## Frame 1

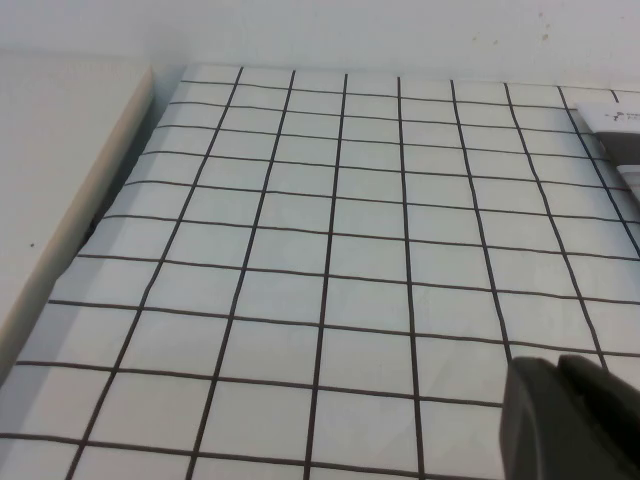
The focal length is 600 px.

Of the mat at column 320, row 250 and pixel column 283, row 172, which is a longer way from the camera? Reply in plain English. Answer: It's pixel column 283, row 172.
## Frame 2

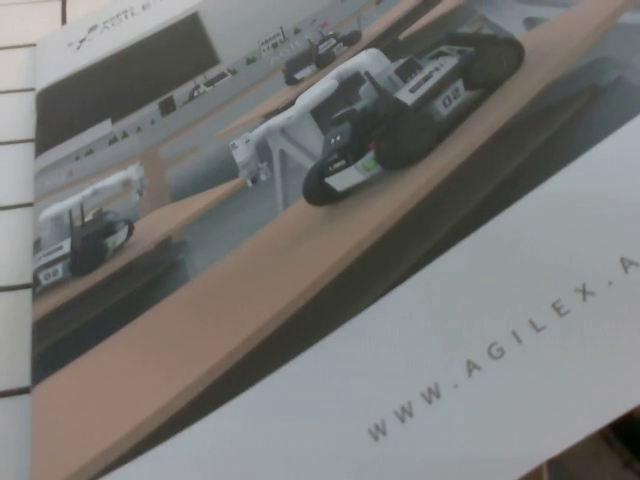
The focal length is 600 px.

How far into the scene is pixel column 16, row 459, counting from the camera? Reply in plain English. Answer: That's 0.152 m.
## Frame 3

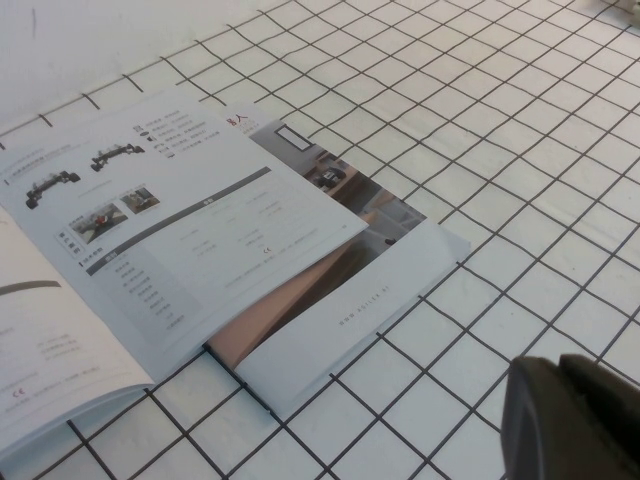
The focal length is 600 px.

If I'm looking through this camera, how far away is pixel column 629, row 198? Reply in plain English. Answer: Approximately 0.543 m.
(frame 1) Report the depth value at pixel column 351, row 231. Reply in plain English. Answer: It's about 0.377 m away.
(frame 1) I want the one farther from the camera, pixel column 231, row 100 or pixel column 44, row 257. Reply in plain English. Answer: Looks like pixel column 231, row 100.
